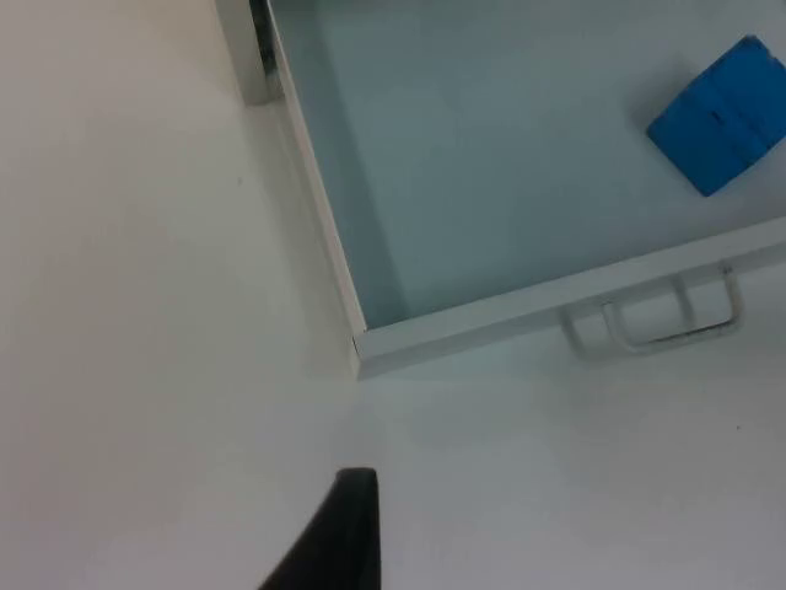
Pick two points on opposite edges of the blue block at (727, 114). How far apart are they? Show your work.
Actual size ~ 4.8 cm
Opposite edges: (696, 79), (763, 154)
Size in pixels = sqrt((763 - 696)**2 + (154 - 79)**2) = 101 px
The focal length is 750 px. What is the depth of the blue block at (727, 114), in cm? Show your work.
Distance = focal length * actual size / size in pixels = 750 * 4.8 / 101 = 35.6 cm
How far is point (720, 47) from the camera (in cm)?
45.1
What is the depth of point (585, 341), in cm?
39.0
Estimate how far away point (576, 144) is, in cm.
42.6
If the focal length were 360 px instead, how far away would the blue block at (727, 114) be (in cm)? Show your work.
Distance = focal length * actual size / size in pixels = 360 * 4.8 / 101 = 17.1 cm
